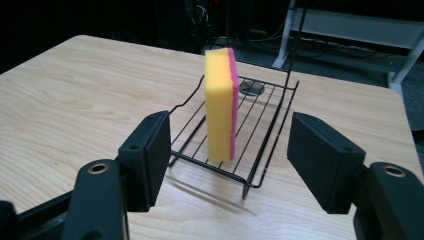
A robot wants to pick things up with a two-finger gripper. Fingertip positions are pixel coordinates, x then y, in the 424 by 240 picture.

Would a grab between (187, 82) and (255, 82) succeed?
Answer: Yes

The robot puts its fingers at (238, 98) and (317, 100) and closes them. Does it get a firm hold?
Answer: No

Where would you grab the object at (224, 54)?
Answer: [[196, 91], [245, 90]]

